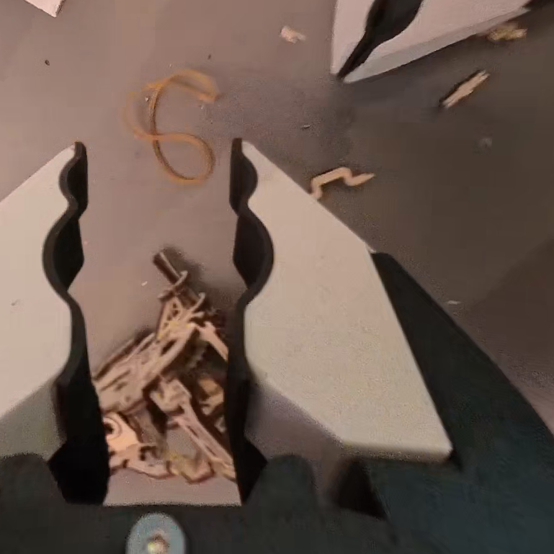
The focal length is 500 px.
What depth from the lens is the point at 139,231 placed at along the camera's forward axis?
215 mm

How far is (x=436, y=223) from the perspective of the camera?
23.4cm

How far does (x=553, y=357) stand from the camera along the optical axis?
0.877 feet

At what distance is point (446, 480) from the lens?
2.73 inches

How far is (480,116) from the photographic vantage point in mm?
218

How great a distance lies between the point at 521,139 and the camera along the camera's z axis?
0.737ft
